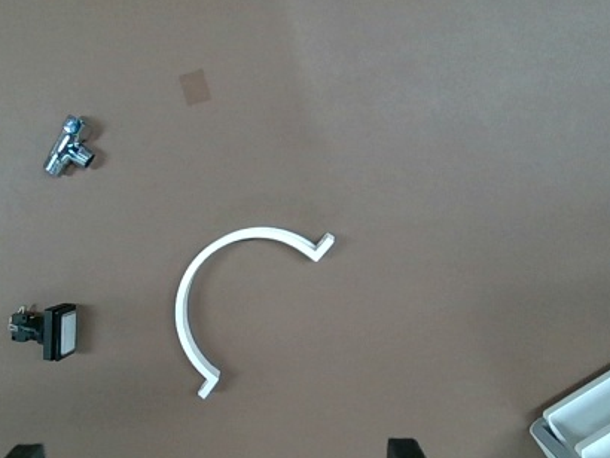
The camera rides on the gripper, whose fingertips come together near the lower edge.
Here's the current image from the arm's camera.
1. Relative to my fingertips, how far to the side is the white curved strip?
Right: 1.3 cm.
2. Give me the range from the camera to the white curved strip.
About 54.2 cm.
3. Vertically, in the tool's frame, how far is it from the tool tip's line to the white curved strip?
Up: 3.2 cm.
